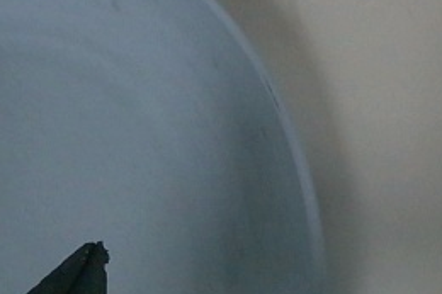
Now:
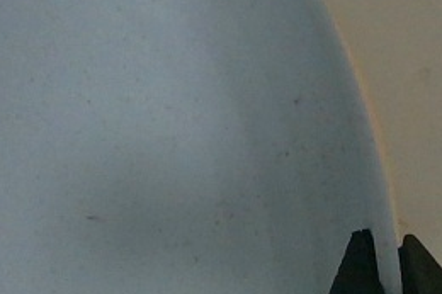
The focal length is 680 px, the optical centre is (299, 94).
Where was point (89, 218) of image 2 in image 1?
out of view
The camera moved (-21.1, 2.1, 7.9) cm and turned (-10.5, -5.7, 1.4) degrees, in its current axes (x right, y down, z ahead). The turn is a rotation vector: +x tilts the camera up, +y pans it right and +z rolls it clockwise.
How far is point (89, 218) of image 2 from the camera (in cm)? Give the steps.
Same point in image 1: out of view, so can't triangulate
Depth ~ 13.5 cm
